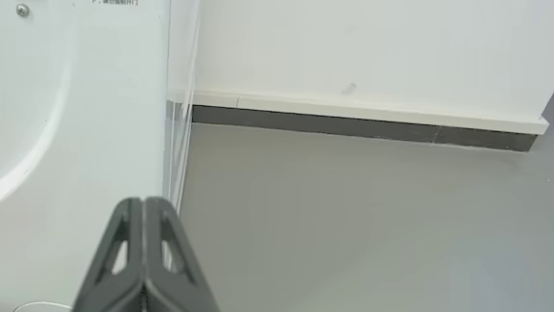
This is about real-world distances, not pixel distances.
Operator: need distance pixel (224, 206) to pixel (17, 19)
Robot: 23.0 inches
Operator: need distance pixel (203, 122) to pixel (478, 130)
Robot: 21.3 inches
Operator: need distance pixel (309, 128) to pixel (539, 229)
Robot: 16.8 inches
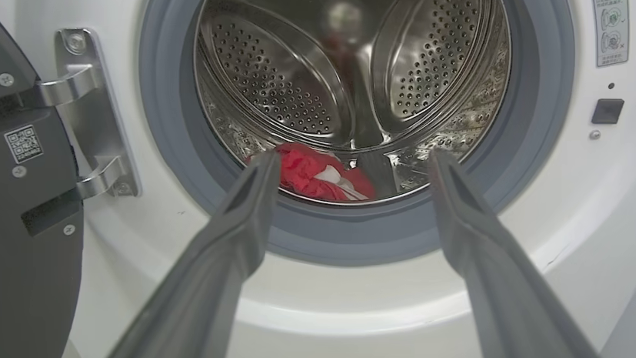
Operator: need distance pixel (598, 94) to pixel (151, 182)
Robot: 15.3 inches
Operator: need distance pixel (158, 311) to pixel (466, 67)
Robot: 27.3 inches
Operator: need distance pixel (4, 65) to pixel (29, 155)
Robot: 2.3 inches
